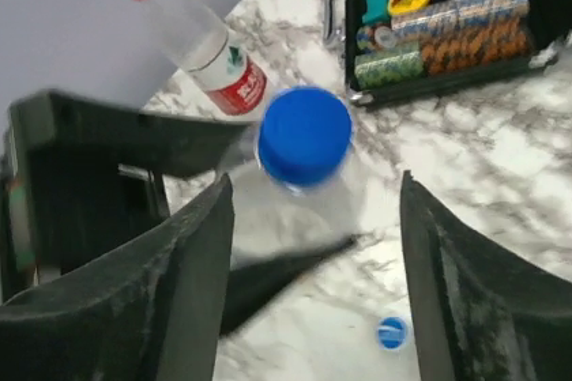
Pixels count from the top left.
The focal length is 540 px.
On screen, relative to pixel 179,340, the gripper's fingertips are higher.
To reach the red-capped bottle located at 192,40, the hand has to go left.
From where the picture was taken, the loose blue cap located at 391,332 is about 42.3 cm away.
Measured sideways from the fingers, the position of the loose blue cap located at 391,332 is 4.9 cm to the right.
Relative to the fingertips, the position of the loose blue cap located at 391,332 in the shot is lower.
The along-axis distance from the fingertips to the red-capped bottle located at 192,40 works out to 29.3 cm.
